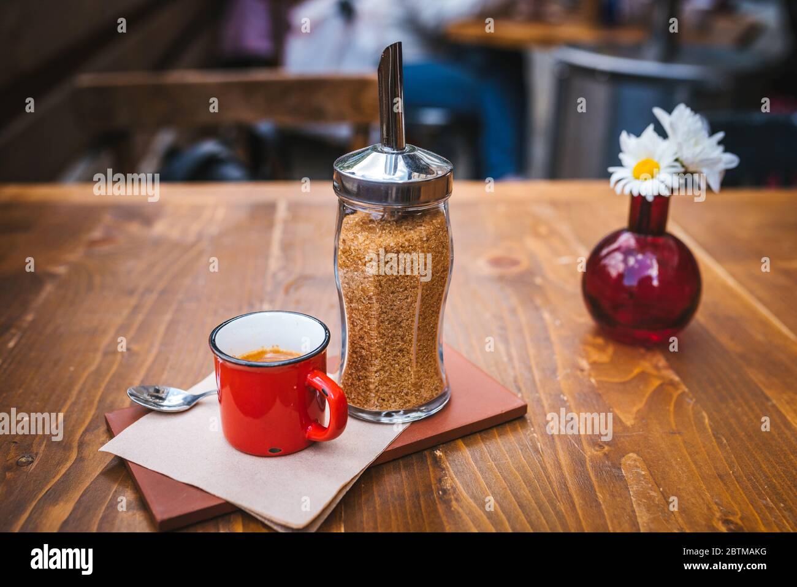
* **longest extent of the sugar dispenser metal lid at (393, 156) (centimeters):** 8.1
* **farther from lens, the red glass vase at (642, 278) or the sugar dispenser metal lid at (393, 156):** red glass vase
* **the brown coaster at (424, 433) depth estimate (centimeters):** 59.7
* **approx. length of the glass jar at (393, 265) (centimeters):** 19.7
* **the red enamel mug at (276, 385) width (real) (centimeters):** 5.8
